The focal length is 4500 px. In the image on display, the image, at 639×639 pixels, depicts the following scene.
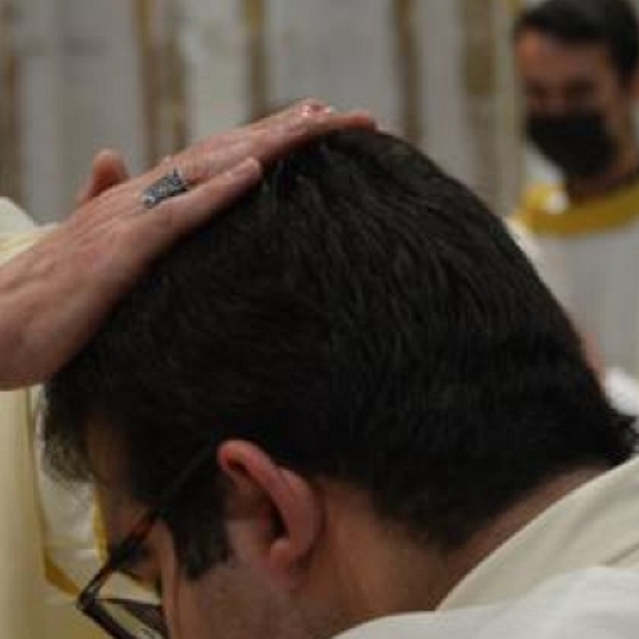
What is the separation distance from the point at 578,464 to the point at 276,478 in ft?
0.59

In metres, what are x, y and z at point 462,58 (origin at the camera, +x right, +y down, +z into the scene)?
(0.28, -0.51, 8.80)

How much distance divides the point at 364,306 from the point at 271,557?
0.15 m

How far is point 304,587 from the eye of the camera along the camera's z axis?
2595 millimetres

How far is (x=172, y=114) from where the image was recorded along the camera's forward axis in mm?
8561

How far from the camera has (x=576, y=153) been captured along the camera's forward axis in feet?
27.3

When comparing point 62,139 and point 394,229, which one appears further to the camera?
point 62,139

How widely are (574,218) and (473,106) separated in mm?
481

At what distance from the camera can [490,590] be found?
242 cm

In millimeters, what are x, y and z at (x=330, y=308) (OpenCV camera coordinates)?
(7, -7, 2598)

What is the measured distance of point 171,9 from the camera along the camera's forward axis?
8587 mm

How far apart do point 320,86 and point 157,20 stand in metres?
0.36

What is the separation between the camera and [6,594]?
3.59m

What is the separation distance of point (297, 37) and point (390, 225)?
603 centimetres

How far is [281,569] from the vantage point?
2590 millimetres

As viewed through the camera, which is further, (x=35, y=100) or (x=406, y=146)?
(x=35, y=100)

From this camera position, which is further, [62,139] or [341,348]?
[62,139]

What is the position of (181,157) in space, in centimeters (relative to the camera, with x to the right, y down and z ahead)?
(-9, -11, 297)

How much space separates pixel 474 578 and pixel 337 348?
0.21 meters

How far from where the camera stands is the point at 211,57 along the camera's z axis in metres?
8.63

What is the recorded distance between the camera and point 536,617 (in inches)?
89.9
